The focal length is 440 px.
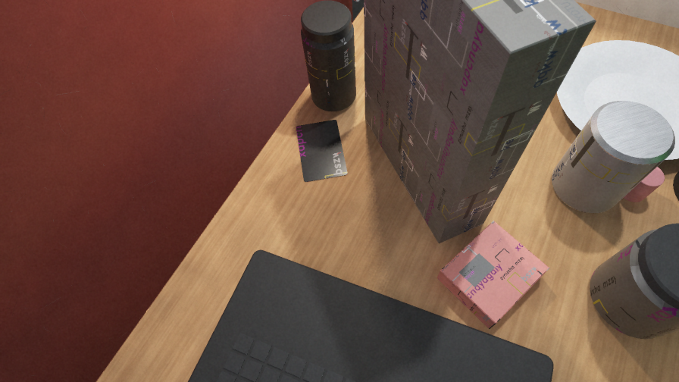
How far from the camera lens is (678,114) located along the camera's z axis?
0.539 meters

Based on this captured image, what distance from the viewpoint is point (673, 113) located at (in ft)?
1.775

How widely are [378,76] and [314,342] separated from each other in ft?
0.907

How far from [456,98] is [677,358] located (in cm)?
34.0

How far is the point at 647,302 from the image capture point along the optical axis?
1.192 feet

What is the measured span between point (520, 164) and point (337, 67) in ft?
0.811

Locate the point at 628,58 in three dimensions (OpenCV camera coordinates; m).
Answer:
(0.382, -0.175, 0.577)

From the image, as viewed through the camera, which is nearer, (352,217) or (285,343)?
(285,343)

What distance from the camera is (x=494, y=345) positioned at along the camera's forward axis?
16.40 inches

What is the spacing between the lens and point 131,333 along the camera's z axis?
0.454m

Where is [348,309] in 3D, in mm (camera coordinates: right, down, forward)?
(9, 120, 441)

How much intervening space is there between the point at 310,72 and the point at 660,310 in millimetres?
418

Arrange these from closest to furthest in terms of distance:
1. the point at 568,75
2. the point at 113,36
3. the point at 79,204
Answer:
the point at 113,36
the point at 79,204
the point at 568,75

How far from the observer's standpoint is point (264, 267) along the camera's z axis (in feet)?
1.533

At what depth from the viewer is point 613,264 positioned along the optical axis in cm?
40.6

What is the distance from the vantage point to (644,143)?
400mm

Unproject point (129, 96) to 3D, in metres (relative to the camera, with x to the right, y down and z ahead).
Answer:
(-0.224, -0.101, 0.467)

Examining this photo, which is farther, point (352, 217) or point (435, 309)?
point (352, 217)

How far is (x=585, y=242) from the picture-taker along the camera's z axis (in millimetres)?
473

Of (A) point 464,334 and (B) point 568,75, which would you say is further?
(B) point 568,75

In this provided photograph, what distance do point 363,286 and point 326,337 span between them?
67 mm

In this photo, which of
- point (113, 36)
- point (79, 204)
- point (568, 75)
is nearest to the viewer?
point (113, 36)

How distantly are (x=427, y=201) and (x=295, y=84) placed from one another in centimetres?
43.4
